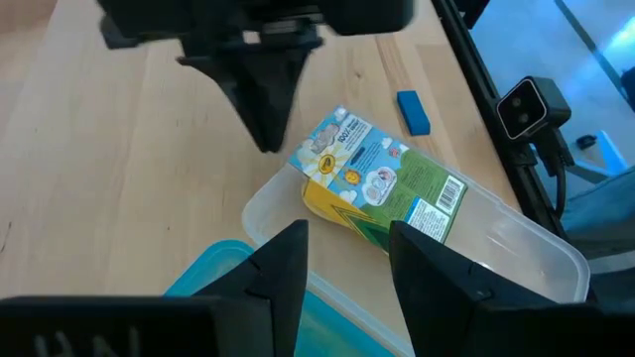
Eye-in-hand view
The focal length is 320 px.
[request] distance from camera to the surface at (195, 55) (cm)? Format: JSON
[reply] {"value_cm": 18.4}
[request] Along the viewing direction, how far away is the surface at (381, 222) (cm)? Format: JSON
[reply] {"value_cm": 20.8}
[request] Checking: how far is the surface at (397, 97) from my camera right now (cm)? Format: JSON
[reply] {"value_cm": 32.6}
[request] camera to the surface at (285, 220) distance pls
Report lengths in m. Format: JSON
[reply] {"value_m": 0.245}
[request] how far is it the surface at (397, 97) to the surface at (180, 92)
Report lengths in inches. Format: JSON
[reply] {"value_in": 8.2}
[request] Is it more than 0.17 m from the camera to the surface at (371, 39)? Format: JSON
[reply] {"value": true}
